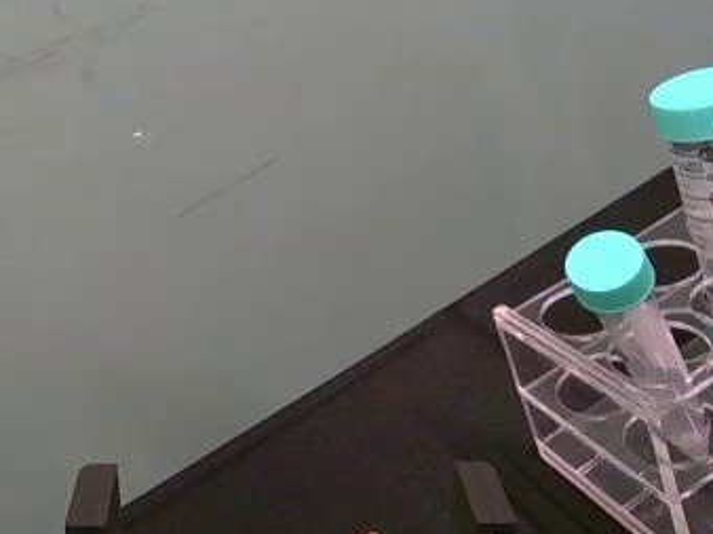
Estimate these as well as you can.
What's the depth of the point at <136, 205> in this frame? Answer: 28.8 inches from the camera.
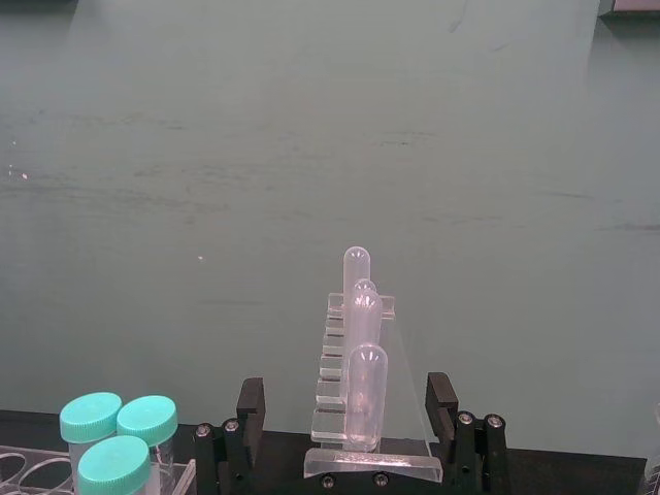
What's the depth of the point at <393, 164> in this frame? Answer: 26.4 inches from the camera.
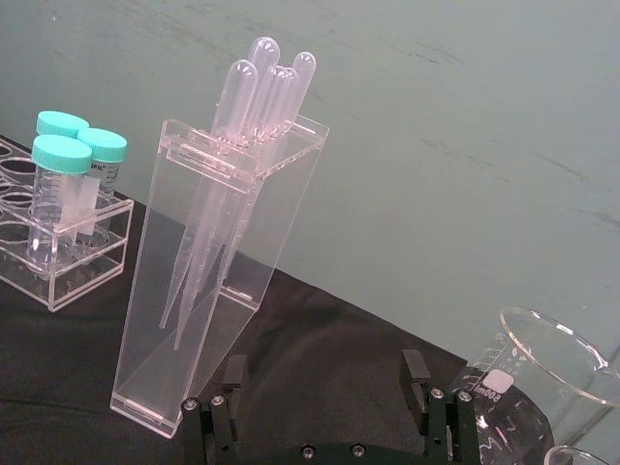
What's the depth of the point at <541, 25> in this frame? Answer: 22.8 inches from the camera.
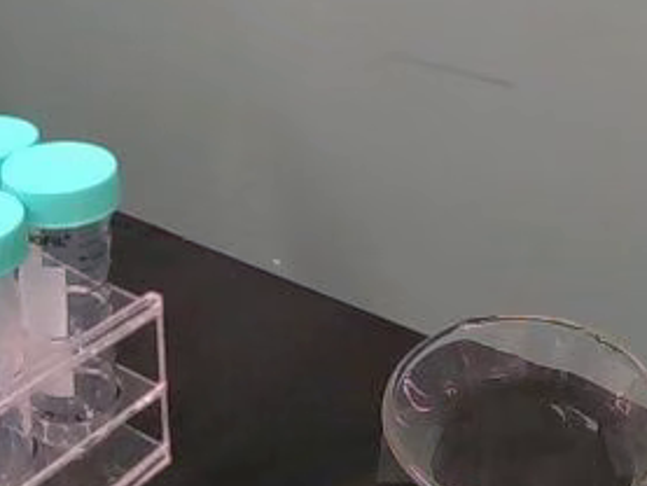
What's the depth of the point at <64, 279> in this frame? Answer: 12.1 inches from the camera.
